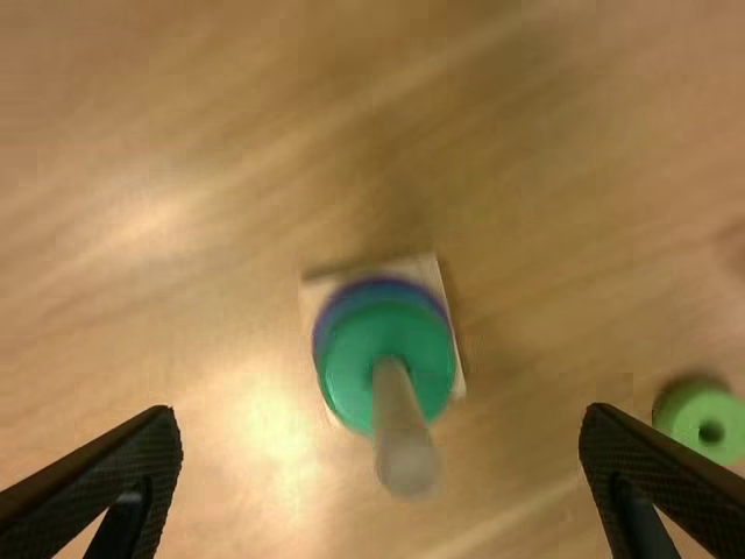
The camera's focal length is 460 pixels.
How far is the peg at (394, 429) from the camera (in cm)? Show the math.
True span: about 1.4 cm
Edge pixels: (372, 438), (423, 419)
Apparent span = sqrt((423 - 372)^2 + (438 - 419)^2) = 54 px
Depth = focal length * true span / apparent span = 460 * 1.4 / 54 = 11.9 cm
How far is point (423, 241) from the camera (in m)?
0.281
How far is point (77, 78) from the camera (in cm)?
26.9
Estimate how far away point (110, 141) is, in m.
0.271
